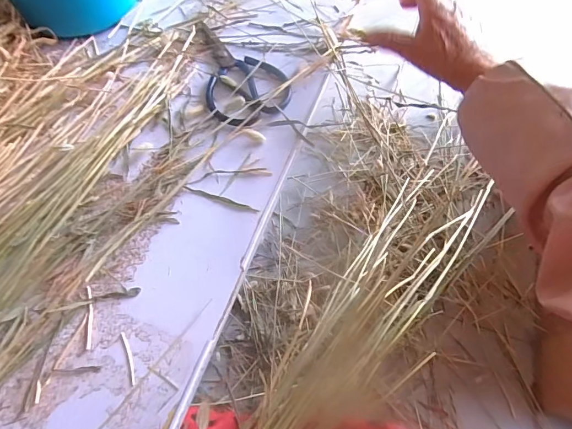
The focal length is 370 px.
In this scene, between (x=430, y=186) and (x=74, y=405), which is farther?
(x=430, y=186)

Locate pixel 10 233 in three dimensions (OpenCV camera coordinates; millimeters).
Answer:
(-271, 19, 367)

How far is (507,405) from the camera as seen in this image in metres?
0.718

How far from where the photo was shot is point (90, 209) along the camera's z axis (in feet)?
1.285

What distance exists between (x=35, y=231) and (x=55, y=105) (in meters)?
0.166

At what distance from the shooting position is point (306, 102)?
44.0cm

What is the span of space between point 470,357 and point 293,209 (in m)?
0.492

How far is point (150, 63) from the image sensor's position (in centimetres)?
48.0

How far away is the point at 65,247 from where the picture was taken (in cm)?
37.1

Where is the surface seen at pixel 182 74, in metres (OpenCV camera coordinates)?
(-0.129, -0.175, 0.466)

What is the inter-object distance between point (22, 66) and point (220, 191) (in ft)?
0.985

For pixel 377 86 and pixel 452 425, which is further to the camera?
pixel 377 86

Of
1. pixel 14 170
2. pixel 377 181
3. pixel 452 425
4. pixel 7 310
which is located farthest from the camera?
pixel 377 181

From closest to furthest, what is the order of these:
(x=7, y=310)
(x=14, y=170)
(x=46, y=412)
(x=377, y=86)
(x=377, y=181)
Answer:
(x=46, y=412) < (x=7, y=310) < (x=14, y=170) < (x=377, y=181) < (x=377, y=86)

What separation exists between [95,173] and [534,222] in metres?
0.418

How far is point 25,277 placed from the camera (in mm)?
355

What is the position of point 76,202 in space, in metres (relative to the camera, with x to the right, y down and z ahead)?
(-0.219, -0.012, 0.391)

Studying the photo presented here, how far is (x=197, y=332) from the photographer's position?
1.083 feet

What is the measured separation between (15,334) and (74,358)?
0.193ft

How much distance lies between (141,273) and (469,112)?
1.101ft

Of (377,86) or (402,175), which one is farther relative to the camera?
(377,86)

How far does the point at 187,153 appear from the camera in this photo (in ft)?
1.346

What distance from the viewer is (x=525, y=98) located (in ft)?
0.918
